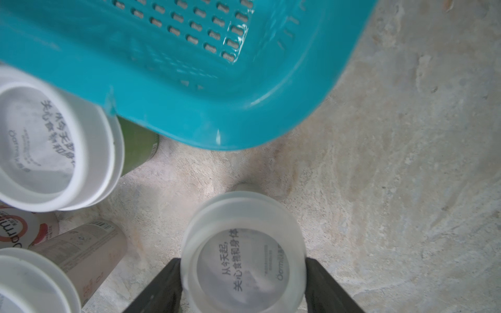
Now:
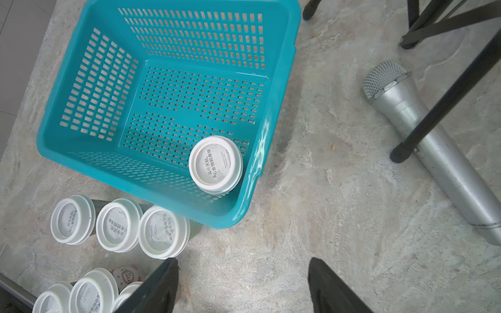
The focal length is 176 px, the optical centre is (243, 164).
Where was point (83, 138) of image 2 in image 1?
out of view
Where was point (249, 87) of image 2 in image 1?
out of view
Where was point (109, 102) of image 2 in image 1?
out of view
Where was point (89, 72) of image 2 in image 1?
out of view
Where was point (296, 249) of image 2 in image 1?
[325, 193]
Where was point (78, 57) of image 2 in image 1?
out of view
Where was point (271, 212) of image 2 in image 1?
[295, 130]
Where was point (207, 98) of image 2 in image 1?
out of view
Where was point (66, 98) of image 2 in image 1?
out of view
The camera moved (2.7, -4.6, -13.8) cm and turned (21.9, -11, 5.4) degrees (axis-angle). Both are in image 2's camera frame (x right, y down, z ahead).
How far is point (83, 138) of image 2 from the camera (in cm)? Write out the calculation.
Same point in image 1: out of view, so can't triangulate
Depth by eye ≈ 31.1 cm
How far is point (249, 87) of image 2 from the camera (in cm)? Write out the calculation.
Same point in image 1: out of view, so can't triangulate
Depth by eye ≈ 31.2 cm
